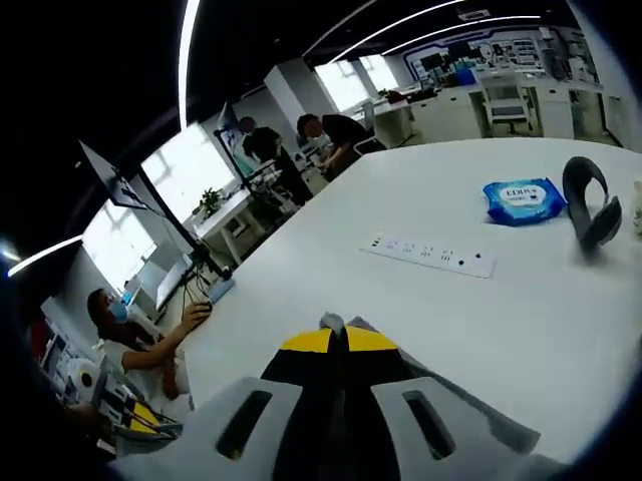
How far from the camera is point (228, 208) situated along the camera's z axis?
219.0cm

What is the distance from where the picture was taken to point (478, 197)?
39.2 cm

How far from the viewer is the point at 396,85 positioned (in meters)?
5.109

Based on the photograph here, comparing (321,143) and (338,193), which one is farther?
(321,143)

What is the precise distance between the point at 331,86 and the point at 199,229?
4.523 metres

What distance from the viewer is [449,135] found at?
6.675 feet

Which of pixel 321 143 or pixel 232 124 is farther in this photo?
pixel 321 143

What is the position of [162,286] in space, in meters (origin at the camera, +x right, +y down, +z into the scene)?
(-0.848, 0.256, 0.782)

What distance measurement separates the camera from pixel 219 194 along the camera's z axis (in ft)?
9.257

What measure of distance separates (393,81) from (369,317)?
715.8cm

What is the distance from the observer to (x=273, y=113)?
4.090 m

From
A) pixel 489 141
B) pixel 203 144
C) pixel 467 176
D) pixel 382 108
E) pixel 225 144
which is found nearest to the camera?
pixel 467 176

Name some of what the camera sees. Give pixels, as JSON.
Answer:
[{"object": "table", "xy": [561, 321]}]

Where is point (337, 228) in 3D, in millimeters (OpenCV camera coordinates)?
(15, -17, 600)

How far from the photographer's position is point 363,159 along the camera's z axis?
101.3 centimetres

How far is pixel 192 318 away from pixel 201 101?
411.3 centimetres

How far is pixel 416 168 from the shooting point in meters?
0.651

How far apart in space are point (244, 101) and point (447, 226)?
5025mm
